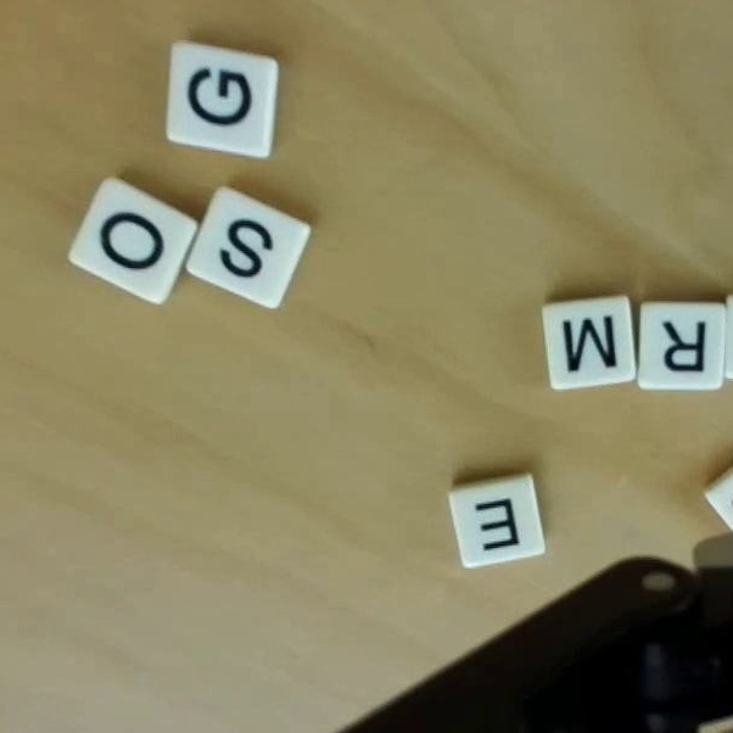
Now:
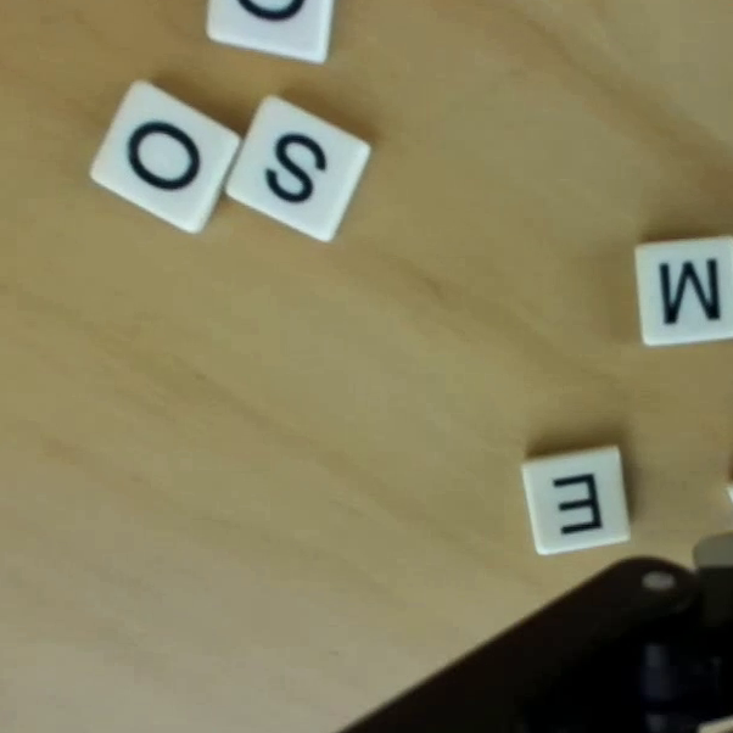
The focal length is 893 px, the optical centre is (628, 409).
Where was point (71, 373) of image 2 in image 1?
[57, 423]
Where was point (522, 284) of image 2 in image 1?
[446, 339]
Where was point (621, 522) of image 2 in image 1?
[536, 539]
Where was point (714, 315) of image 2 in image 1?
[611, 363]
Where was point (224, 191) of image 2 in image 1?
[184, 269]
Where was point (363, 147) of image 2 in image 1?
[304, 228]
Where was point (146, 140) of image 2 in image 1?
[116, 228]
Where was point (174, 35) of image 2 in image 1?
[139, 139]
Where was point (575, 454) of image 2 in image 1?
[494, 482]
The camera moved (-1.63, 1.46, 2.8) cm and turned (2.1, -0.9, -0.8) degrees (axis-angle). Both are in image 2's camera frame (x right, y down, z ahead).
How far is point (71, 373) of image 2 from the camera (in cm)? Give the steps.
Same point in image 1: (57, 423)
Lens distortion: small
With the camera's turn undone = (57, 423) rotated by (-2.1, 0.9, 0.8) degrees = (76, 448)
Disparity in y = 448 - 373 = 75 px
Pixels from centre = 448 - 409 = 39 px
Depth = (focal length × move down - pixels from centre × move ahead) / disparity = (893 × 1.46 - 39 × 2.8) / 75 = (1303.78 - 109.2) / 75 = 1194.58 / 75 = 15.9 cm
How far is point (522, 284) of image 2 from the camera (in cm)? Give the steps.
Same point in image 1: (446, 339)
Lens distortion: small
With the camera's turn undone = (446, 339) rotated by (-2.1, 0.9, 0.8) degrees = (462, 370)
Disparity in y = 370 - 284 = 86 px
Pixels from centre = 370 - 409 = -39 px
Depth = (focal length × move down - pixels from centre × move ahead) / disparity = (893 × 1.46 - (-39) × 2.8) / 86 = (1303.78 - (-109.2)) / 86 = 1412.98 / 86 = 16.4 cm
